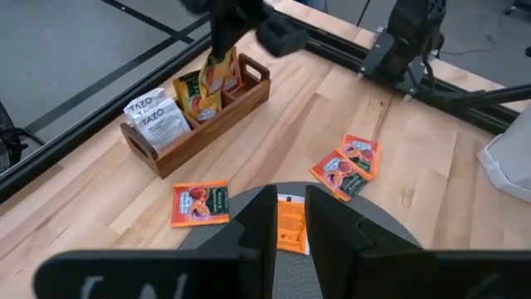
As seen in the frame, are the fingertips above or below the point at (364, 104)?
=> below
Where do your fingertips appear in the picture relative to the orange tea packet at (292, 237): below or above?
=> above
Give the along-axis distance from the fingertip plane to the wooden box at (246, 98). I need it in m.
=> 0.351
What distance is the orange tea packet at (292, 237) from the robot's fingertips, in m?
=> 0.265
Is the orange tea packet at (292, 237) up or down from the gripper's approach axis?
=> down
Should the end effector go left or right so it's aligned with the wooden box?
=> left
